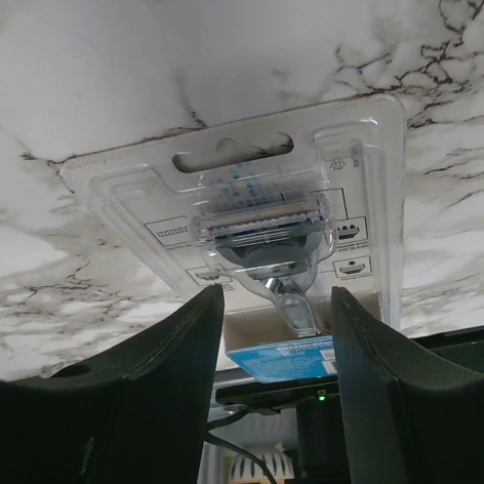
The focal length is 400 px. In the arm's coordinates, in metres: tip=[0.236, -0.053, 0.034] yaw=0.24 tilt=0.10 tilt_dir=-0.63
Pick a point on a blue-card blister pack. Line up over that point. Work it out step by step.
Blue-card blister pack: at (276, 207)
Where the gripper would land: (276, 277)
Gap right in the picture ≈ 0.002 m
Gap up in the picture ≈ 0.029 m
Picture right, in the arm's axes = (cos(yaw), sin(yaw)) = (cos(0.24), sin(0.24)) = (0.971, 0.238)
Picture up, in the arm's axes = (-sin(yaw), cos(yaw)) = (-0.238, 0.971)
Move = gap right · picture right + gap up · picture up = 0.002 · (0.971, 0.238) + 0.029 · (-0.238, 0.971) = (-0.005, 0.029) m
New position = tip + move = (0.236, -0.053) + (-0.005, 0.029) = (0.231, -0.024) m
Distance to move = √((-0.005)² + 0.029²) = 0.029 m
Lined up before the move (within 0.02 m)? 0.029 ≥ 0.02, so no
